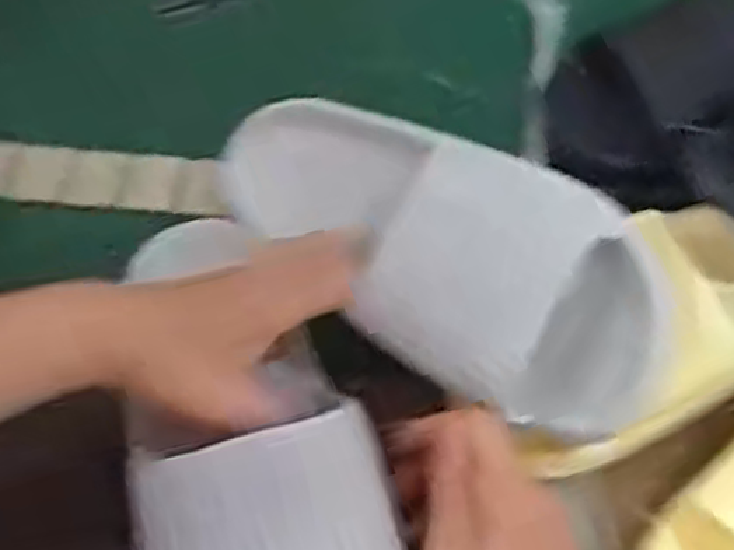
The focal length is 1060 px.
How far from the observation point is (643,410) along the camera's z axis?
17.68 inches

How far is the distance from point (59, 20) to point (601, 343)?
0.495m

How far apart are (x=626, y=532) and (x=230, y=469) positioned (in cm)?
17.2

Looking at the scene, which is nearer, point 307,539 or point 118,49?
point 307,539

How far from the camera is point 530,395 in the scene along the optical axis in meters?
0.452

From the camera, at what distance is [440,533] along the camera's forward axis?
1.332 feet

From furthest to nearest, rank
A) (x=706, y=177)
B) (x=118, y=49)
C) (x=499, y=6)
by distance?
(x=118, y=49) → (x=499, y=6) → (x=706, y=177)

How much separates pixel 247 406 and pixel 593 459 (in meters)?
0.157

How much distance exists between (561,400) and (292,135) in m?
0.210

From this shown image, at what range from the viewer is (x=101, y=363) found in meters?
0.448

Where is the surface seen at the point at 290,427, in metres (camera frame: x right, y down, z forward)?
(-0.031, 0.062, 0.437)

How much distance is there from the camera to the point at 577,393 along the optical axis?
44.4cm

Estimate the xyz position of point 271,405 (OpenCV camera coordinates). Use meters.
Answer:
(-0.041, 0.056, 0.464)

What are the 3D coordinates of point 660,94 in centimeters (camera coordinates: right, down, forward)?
(16.0, -9.9, 56.8)

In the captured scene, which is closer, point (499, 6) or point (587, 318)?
point (587, 318)

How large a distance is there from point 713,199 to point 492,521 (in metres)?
0.233

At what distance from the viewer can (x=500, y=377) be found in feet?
1.479

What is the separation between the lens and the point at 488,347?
0.446 meters

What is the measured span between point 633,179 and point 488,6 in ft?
0.612

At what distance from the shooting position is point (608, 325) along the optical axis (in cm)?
43.1

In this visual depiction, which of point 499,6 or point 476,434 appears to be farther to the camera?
point 499,6

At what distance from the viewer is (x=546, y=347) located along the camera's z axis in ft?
1.459

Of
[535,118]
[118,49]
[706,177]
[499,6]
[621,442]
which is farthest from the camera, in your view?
[118,49]
